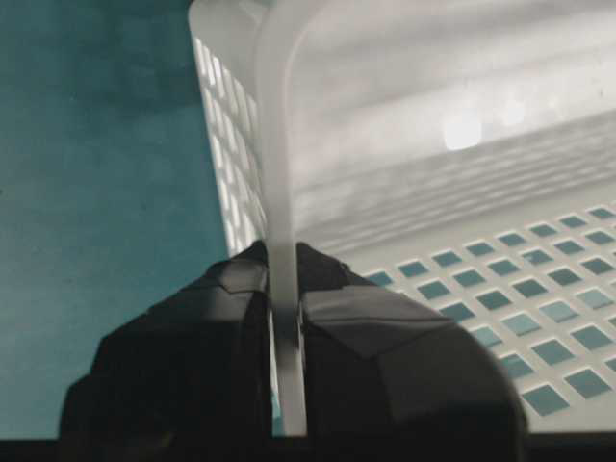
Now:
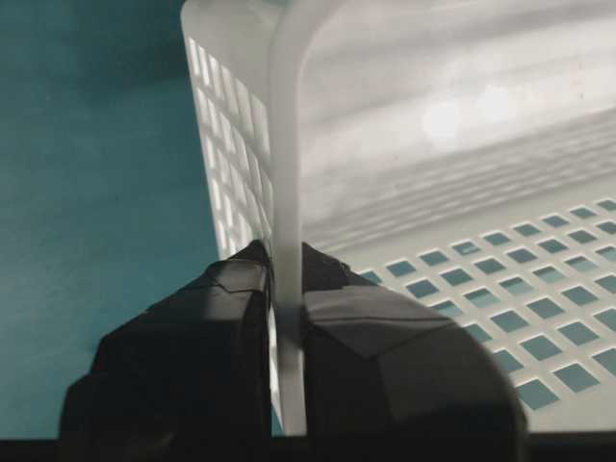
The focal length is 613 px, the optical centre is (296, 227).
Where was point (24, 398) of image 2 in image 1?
[30, 417]
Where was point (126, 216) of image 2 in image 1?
[139, 228]
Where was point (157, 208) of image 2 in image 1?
[172, 220]
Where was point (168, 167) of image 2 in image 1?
[184, 177]
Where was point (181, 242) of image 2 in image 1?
[197, 256]
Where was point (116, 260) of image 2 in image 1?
[128, 274]
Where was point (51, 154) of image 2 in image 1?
[59, 163]
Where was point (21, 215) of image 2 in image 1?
[27, 227]
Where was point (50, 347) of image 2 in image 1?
[57, 365]
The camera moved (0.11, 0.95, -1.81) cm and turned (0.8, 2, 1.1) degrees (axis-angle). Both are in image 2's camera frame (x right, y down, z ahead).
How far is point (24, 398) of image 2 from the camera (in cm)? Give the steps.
In image 1: (30, 417)
Lens distortion: small
Without the rotation = (30, 417) rotated by (-0.8, -2, -1.1) degrees = (7, 435)
Parallax in y = 435 - 398 = 37 px
Pixels from centre = 435 - 227 = 208 px
Depth = (focal length * move down - pixels from centre * move ahead) / parallax = (613 * 0.95 - 208 * (-1.81)) / 37 = (582.35 - (-376.48)) / 37 = 958.83 / 37 = 25.9 cm
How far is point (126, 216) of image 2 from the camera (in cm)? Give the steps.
In image 1: (139, 228)
Lens distortion: small
Without the rotation = (139, 228) rotated by (-0.8, -2, -1.1) degrees = (116, 240)
Parallax in y = 240 - 216 = 24 px
Pixels from centre = 240 - 227 = 13 px
Depth = (focal length * move down - pixels from centre * move ahead) / parallax = (613 * 0.95 - 13 * (-1.81)) / 24 = (582.35 - (-23.53)) / 24 = 605.88 / 24 = 25.2 cm
